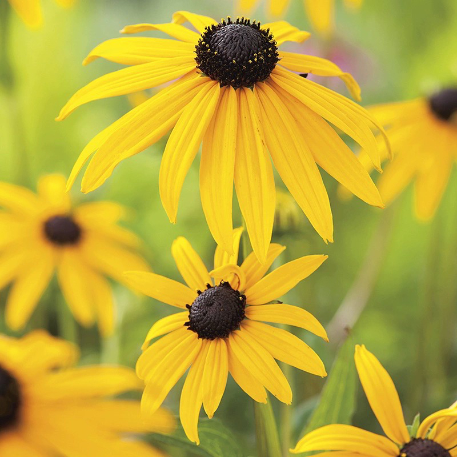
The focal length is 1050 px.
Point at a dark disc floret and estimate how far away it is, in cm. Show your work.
Pixel: (236, 52)
Endpoints: (195, 51), (278, 55)
Size in the image = sqrt((278 - 195)**2 + (55 - 51)**2) = 83 px
Actual size ~ 1.8 cm
Distance from the camera = focal length * actual size / size in the image = 1050 * 1.8 / 83 = 22.8 cm
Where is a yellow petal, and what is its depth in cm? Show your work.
Pixel: (253, 175)
Endpoints: (245, 87), (262, 262)
Size in the image = sqrt((262 - 245)**2 + (262 - 87)**2) = 176 px
Actual size ~ 3.7 cm
Distance from the camera = focal length * actual size / size in the image = 1050 * 3.7 / 176 = 22.1 cm
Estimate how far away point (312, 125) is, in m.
0.228
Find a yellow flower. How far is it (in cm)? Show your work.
Pixel: (231, 121)
Endpoints: (85, 61), (377, 167)
Size in the image = sqrt((377 - 85)**2 + (167 - 61)**2) = 311 px
Actual size ~ 6.7 cm
Distance from the camera = focal length * actual size / size in the image = 1050 * 6.7 / 311 = 22.6 cm
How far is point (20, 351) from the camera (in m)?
0.295
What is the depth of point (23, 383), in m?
0.285
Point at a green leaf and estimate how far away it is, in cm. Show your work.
Pixel: (337, 391)
Endpoints: (325, 424), (353, 341)
Size in the image = sqrt((353 - 325)**2 + (424 - 341)**2) = 88 px
Actual size ~ 2.1 cm
Distance from the camera = focal length * actual size / size in the image = 1050 * 2.1 / 88 = 25.1 cm
